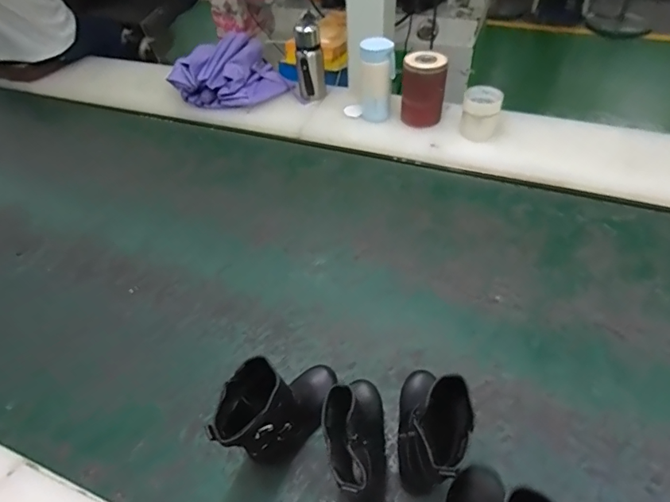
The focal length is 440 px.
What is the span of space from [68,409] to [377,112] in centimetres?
88.1

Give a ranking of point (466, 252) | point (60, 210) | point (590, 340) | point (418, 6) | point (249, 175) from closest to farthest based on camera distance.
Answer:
1. point (590, 340)
2. point (466, 252)
3. point (249, 175)
4. point (60, 210)
5. point (418, 6)

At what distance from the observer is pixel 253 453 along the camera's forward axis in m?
0.57

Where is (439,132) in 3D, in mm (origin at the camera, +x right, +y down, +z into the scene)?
(245, -279, 1042)

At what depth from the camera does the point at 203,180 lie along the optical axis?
1.12 meters

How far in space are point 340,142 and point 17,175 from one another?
0.94 meters

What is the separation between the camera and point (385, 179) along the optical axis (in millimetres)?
1023

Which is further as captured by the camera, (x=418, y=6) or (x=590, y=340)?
(x=418, y=6)

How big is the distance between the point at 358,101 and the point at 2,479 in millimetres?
1016

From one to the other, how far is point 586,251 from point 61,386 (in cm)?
95.1

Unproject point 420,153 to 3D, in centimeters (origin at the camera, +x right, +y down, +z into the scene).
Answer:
(20.1, -23.0, 104.7)

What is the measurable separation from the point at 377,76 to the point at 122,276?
0.72 meters

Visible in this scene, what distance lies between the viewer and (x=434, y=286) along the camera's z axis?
0.80 metres

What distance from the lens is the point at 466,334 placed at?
73.3 cm

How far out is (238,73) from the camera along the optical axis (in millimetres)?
1178

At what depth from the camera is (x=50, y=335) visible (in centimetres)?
81.2

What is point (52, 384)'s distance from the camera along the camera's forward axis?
0.72m

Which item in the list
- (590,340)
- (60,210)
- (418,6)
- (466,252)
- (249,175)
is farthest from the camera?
(418,6)

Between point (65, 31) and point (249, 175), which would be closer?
point (249, 175)

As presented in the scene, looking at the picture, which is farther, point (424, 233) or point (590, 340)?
point (424, 233)

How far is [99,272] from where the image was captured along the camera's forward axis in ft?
2.91

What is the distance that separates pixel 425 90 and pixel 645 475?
83.8cm

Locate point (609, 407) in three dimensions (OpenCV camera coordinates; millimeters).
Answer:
(392, 224, 633)
